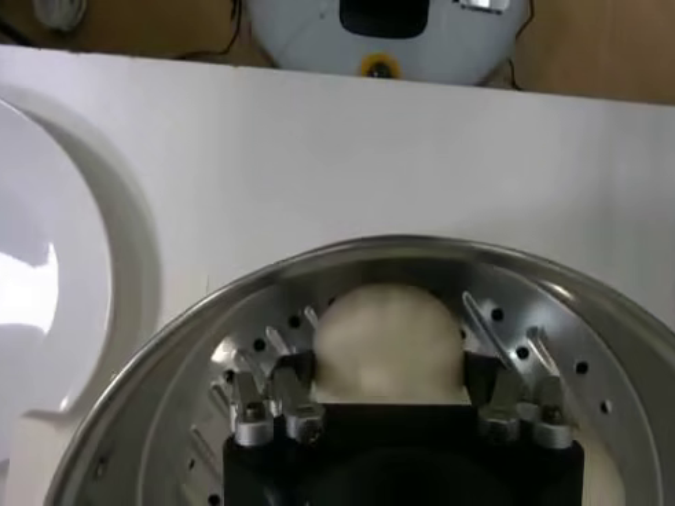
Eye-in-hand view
From the viewpoint of this photo, pixel (458, 37) is 34.4 in away.
The Euclidean distance from the baozi located at (384, 337) to pixel (444, 241) measures 2.7 in.
The distance between the lens and pixel (161, 470) is 9.5 in.
